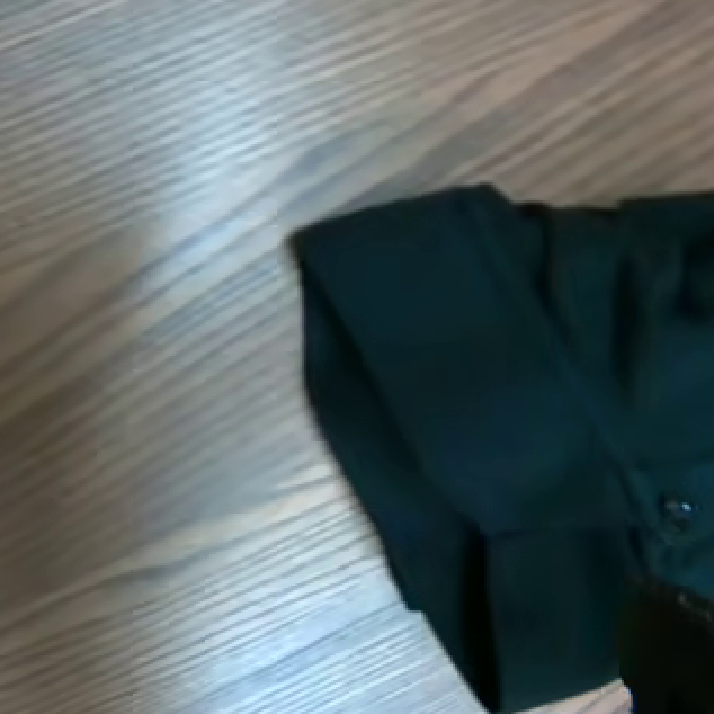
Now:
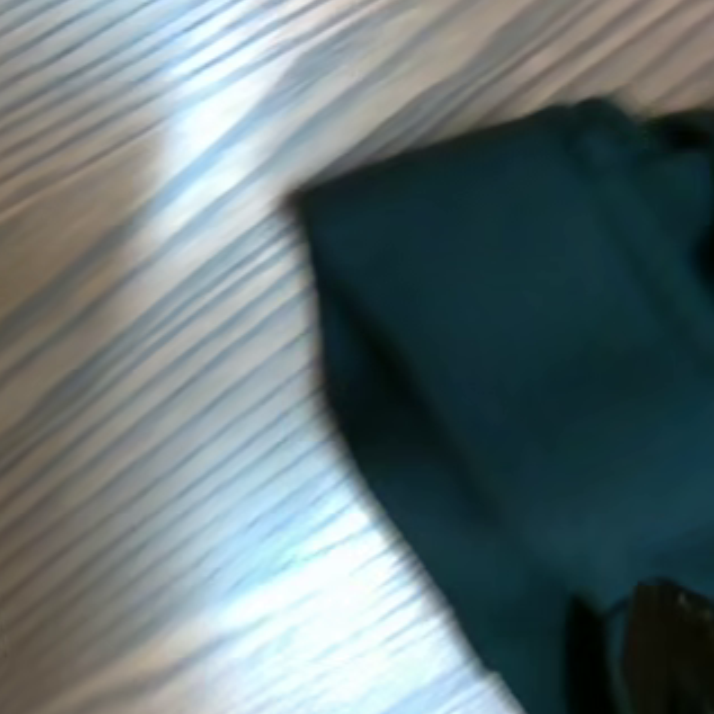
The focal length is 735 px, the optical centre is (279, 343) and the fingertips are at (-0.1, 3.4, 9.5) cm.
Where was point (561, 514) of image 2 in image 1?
[454, 454]
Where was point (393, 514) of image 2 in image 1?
[346, 469]
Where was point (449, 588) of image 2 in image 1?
[383, 529]
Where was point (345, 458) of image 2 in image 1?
[315, 424]
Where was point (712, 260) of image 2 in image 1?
[543, 286]
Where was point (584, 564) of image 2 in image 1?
[470, 495]
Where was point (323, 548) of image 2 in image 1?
[295, 485]
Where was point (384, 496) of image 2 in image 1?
[341, 455]
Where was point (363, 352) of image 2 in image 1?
[333, 342]
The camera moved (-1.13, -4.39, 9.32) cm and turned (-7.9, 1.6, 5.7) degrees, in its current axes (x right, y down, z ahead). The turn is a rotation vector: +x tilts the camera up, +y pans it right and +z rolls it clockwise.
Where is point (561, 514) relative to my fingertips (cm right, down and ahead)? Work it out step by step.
Same point in image 1: (454, 454)
Lens distortion: small
Without the rotation = (454, 454) rotated by (7.9, -1.6, -5.7) degrees = (436, 335)
Disparity in y = 335 - 514 = -179 px
Pixels from centre = 335 - 343 = -8 px
Depth = (focal length * move down - pixels from centre * move ahead) / disparity = (735 * (-4.39) - (-8) * 9.32) / (-179) = (-3226.65 - (-74.56)) / (-179) = -3152.09 / (-179) = 17.6 cm
Right of the camera = (x - centre x) * depth / focal length = (561 - 279) * 17.6 / 735 = 6.8 cm
Down from the camera = (y - centre y) * depth / focal length = (514 - 343) * 17.6 / 735 = 4.1 cm
From the fingertips = (right, down, depth) - fingertips = (6.8, 4.1, 17.6) - (-0.1, 3.4, 9.5) = (6.9, 0.7, 8.1) cm
If I closed now, would that point be between the fingertips? no
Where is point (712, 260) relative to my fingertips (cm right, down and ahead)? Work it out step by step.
Same point in image 1: (543, 286)
Lens distortion: small
Without the rotation = (543, 286) rotated by (7.9, -1.6, -5.7) degrees = (514, 158)
Disparity in x = 514 - 712 = -198 px
Pixels from centre = 514 - 279 = 235 px
Depth = (focal length * move right - pixels from centre * move ahead) / disparity = (735 * (-1.13) - 235 * 9.32) / (-198) = (-830.55 - 2190.2) / (-198) = -3020.75 / (-198) = 15.3 cm
Right of the camera = (x - centre x) * depth / focal length = (712 - 279) * 15.3 / 735 = 9.0 cm
Down from the camera = (y - centre y) * depth / focal length = (260 - 343) * 15.3 / 735 = -1.7 cm
From the fingertips = (right, down, depth) - fingertips = (9.0, -1.7, 15.3) - (-0.1, 3.4, 9.5) = (9.1, -5.1, 5.8) cm
If I closed now, would that point be between the fingertips? no
